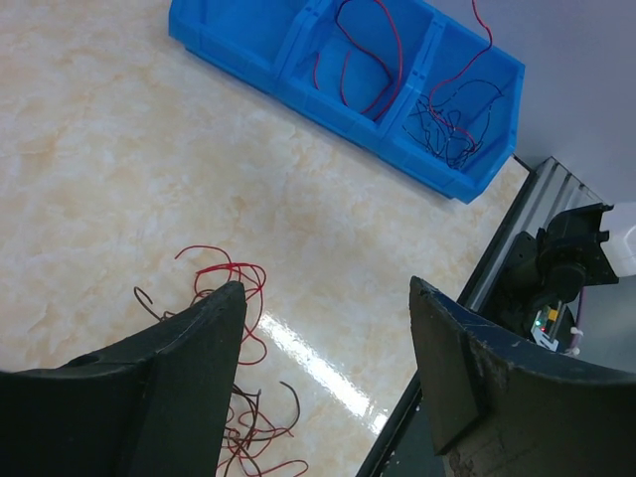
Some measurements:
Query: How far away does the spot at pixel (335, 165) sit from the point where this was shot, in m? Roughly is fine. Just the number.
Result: 0.52
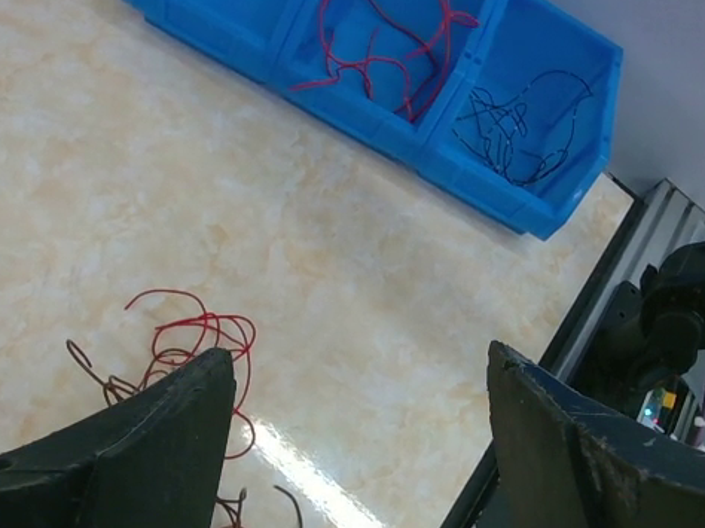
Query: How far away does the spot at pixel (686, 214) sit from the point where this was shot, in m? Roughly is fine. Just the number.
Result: 0.72
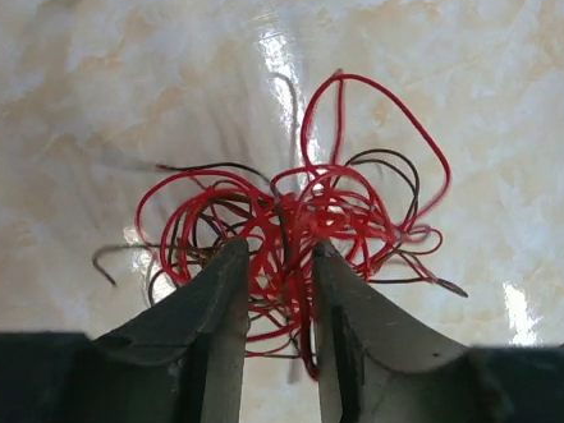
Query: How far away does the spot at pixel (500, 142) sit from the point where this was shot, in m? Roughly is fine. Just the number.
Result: 0.30
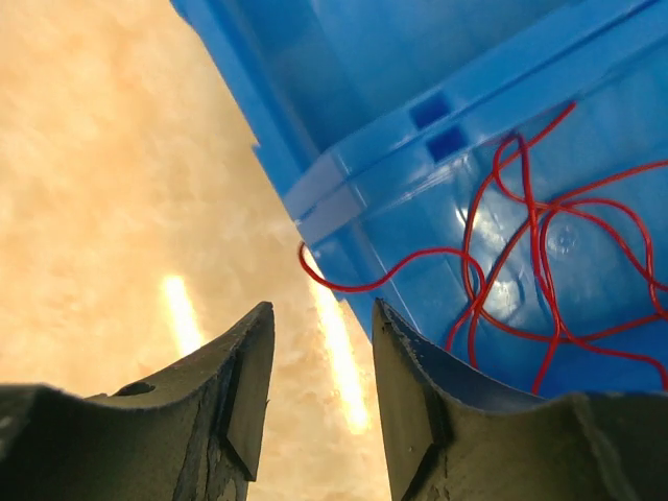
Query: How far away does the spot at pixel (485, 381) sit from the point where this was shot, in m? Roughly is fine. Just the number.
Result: 0.08
